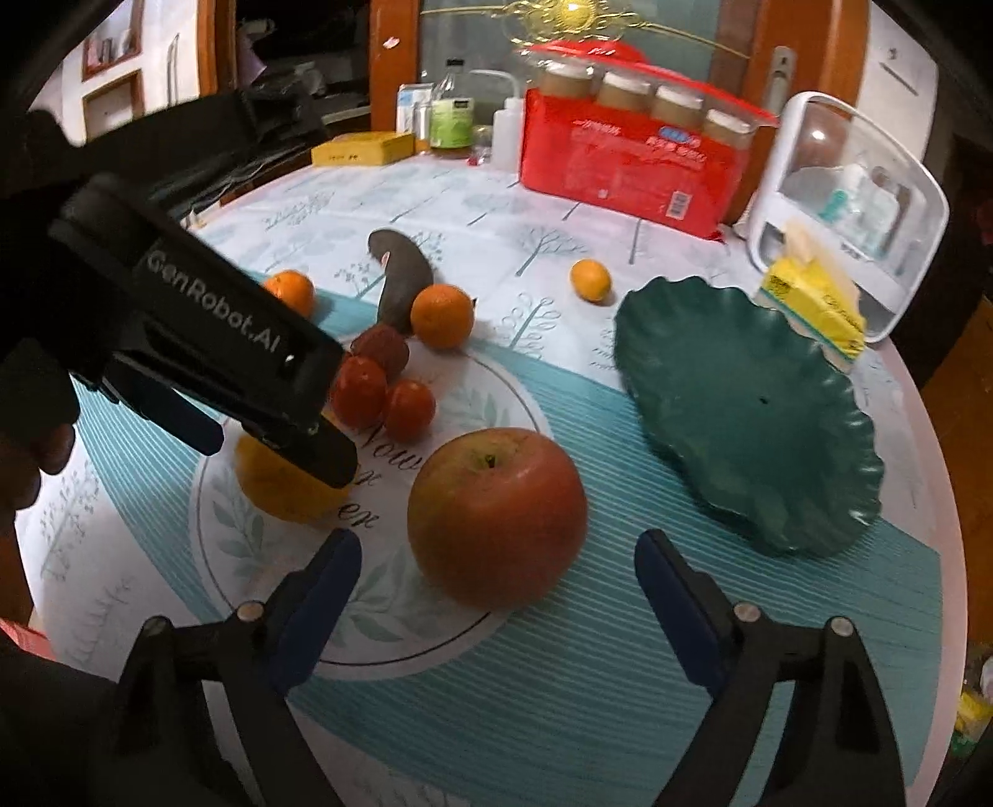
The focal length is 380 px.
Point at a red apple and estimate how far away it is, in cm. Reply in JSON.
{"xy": [497, 516], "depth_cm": 11.4}
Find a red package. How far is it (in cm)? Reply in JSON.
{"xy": [627, 162], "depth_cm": 36.1}
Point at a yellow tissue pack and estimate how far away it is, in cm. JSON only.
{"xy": [813, 305], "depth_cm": 27.0}
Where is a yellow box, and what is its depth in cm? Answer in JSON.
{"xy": [363, 149], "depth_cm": 49.4}
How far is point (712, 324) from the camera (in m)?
0.267
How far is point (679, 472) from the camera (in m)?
0.192
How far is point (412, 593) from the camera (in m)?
0.147
